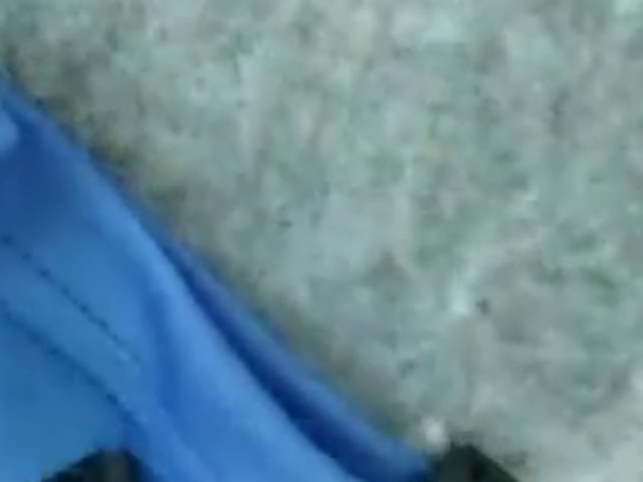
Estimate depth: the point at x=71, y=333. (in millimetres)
It's 106 millimeters away.
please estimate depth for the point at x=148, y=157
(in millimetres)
The camera is 107 millimeters from the point at x=148, y=157.
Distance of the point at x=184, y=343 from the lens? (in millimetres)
About 106 millimeters from the camera.
